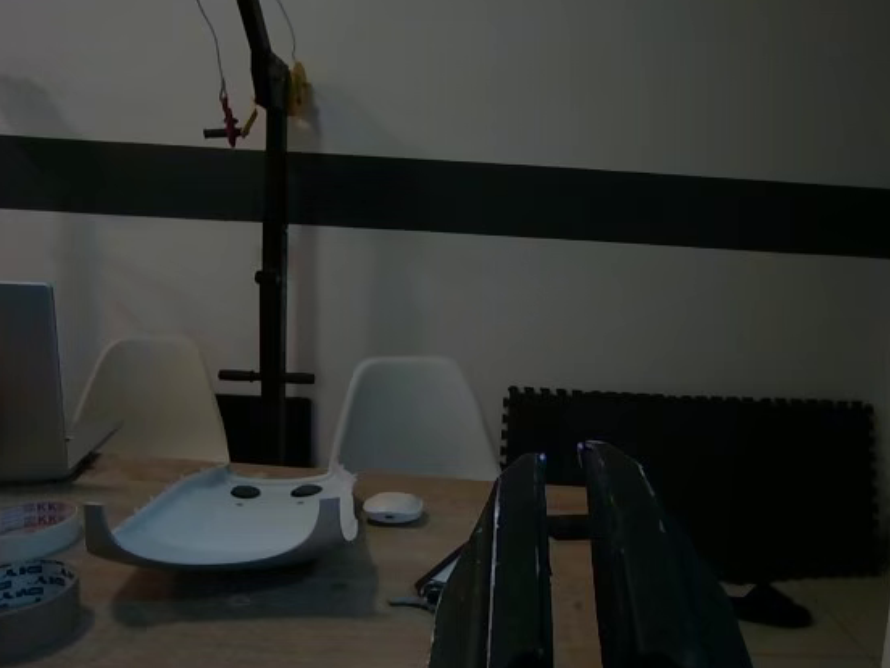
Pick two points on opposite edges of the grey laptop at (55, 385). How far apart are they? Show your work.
Physical span ≈ 18.4 cm
Edge pixels: (55, 318), (55, 478)
Span in pixels = 478 - 318 = 160 px
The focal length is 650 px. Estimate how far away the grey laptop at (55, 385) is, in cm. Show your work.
Distance from the camera = focal length * physical span / span in pixels = 650 * 18.4 / 160 = 74.7 cm
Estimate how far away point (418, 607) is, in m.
0.528
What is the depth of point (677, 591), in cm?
7.2
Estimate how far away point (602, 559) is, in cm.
8.4
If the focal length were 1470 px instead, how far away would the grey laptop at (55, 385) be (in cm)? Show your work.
Distance from the camera = focal length * physical span / span in pixels = 1470 * 18.4 / 160 = 169.0 cm
